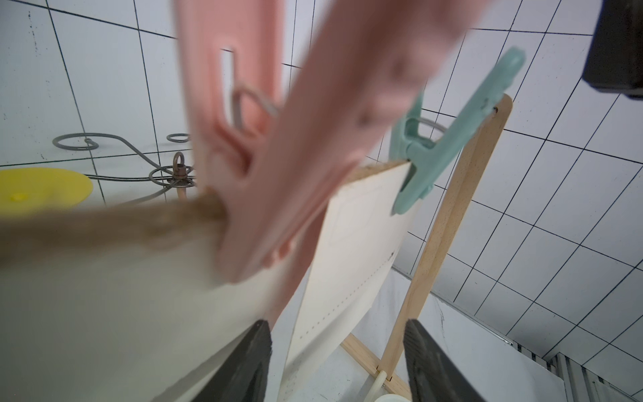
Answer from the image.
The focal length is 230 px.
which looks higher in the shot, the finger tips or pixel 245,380 the finger tips
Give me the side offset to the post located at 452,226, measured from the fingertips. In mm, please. right by 142
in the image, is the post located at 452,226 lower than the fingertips no
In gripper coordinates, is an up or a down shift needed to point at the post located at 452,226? down
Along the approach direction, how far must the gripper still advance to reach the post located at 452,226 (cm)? 16.4
